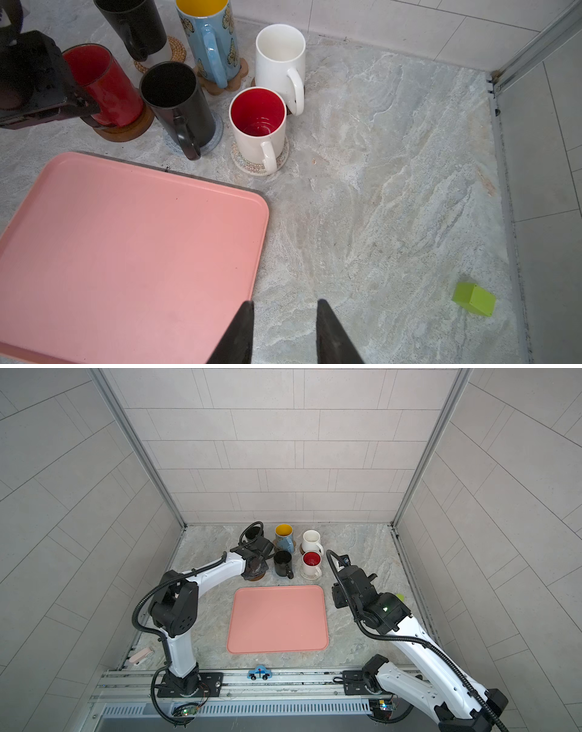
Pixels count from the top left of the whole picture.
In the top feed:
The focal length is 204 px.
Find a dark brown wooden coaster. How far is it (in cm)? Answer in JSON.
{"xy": [126, 127], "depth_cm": 36.5}
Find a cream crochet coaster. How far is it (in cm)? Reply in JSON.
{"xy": [246, 164], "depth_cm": 36.2}
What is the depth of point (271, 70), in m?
0.334
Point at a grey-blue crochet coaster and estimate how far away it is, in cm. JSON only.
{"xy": [217, 132], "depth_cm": 38.0}
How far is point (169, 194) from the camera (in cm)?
34.3
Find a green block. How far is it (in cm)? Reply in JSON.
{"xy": [473, 299], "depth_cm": 28.4}
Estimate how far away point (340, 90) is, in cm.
42.9
